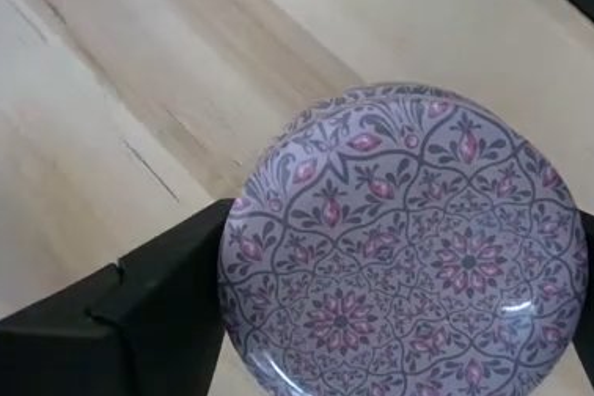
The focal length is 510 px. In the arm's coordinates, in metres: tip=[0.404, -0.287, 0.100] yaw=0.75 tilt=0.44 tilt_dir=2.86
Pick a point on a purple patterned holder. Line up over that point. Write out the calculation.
Purple patterned holder: pixel (403, 249)
Going straight down, the gripper lands at: (394, 223)
Gap right in the image ~ 0.006 m
Gap up in the image ~ 0.000 m
Image right, in the arm's axes = (cos(yaw), sin(yaw)) = (cos(0.75), sin(0.75)) = (0.732, 0.682)
Image up, in the arm's axes = (-sin(yaw), cos(yaw)) = (-0.682, 0.732)
Move = gap right * image right + gap up * image up = 0.006 * (0.732, 0.682) + 0.000 * (-0.682, 0.732) = (0.004, 0.004) m
Target = tip + move = (0.404, -0.287) + (0.004, 0.004) = (0.408, -0.283) m
Distance to move = sqrt(0.004**2 + 0.004**2) = 0.006 m
Lined up before moving (within 0.02 m)? 0.006 < 0.02, so yes
